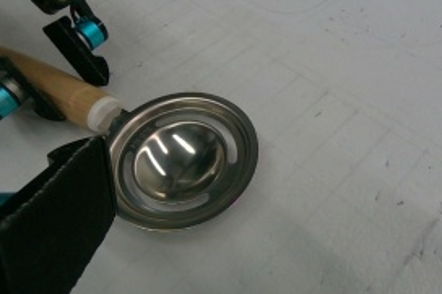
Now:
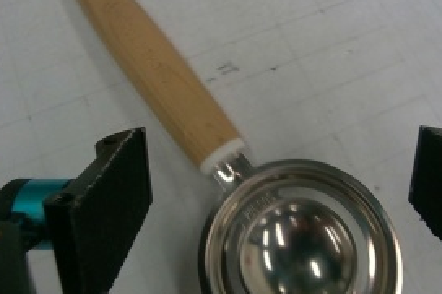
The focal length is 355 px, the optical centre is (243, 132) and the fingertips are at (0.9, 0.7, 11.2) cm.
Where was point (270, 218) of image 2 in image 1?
[152, 142]
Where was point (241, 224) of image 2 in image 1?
[130, 153]
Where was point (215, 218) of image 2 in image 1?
[110, 155]
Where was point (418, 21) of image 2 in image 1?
[234, 10]
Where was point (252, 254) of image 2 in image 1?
[144, 168]
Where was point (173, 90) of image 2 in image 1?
[56, 82]
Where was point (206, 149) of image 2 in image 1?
[88, 107]
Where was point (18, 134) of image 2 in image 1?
out of view
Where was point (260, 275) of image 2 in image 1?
[154, 178]
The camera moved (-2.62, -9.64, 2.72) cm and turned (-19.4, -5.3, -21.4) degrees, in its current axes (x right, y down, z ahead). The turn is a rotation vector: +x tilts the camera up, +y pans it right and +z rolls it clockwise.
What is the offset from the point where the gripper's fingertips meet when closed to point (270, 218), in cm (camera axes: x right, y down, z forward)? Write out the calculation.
Match in image 1: (152, 142)
Lens distortion: small
With the camera's turn undone = (152, 142) rotated by (19.4, 5.3, 21.4) degrees = (207, -8)
Parallax in y = -8 - 218 = -226 px
Pixels from centre = -8 - 132 = -140 px
Depth = (focal length * move down - pixels from centre * move ahead) / parallax = (355 * (-9.64) - (-140) * 2.72) / (-226) = (-3422.2 - (-380.8)) / (-226) = -3041.4 / (-226) = 13.5 cm
Right of the camera = (x - centre x) * depth / focal length = (270 - 243) * 13.5 / 355 = 1.0 cm
Down from the camera = (y - centre y) * depth / focal length = (218 - 132) * 13.5 / 355 = 3.3 cm
Offset = (right, down, depth) - fingertips = (1.0, 3.3, 13.5) - (0.9, 0.7, 11.2) = (0.1, 2.6, 2.3) cm
Is that point where the fingertips would close? no
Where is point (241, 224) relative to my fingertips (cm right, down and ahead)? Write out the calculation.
Match in image 1: (130, 153)
Lens distortion: small
With the camera's turn undone = (130, 153) rotated by (19.4, 5.3, 21.4) degrees = (182, -5)
Parallax in y = -5 - 224 = -229 px
Pixels from centre = -5 - 132 = -137 px
Depth = (focal length * move down - pixels from centre * move ahead) / parallax = (355 * (-9.64) - (-137) * 2.72) / (-229) = (-3422.2 - (-372.64)) / (-229) = -3049.56 / (-229) = 13.3 cm
Right of the camera = (x - centre x) * depth / focal length = (241 - 243) * 13.3 / 355 = -0.1 cm
Down from the camera = (y - centre y) * depth / focal length = (224 - 132) * 13.3 / 355 = 3.4 cm
Offset = (right, down, depth) - fingertips = (-0.1, 3.4, 13.3) - (0.9, 0.7, 11.2) = (-1.0, 2.7, 2.1) cm
Is that point where the fingertips would close? no
